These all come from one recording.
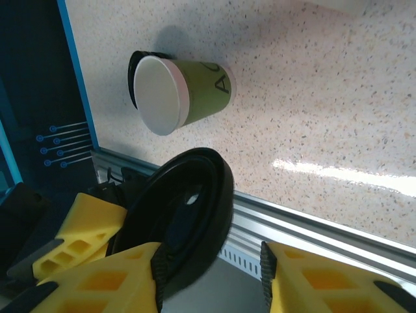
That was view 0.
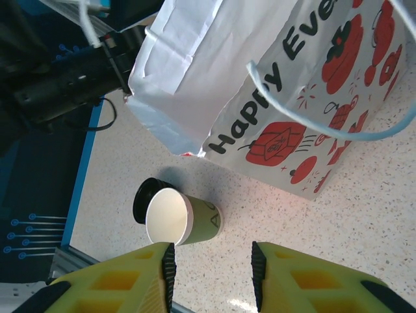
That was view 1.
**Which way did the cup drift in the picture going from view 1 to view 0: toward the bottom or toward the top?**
Toward the top

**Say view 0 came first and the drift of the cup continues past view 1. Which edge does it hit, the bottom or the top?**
The bottom

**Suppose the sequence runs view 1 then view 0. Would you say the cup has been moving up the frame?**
Yes

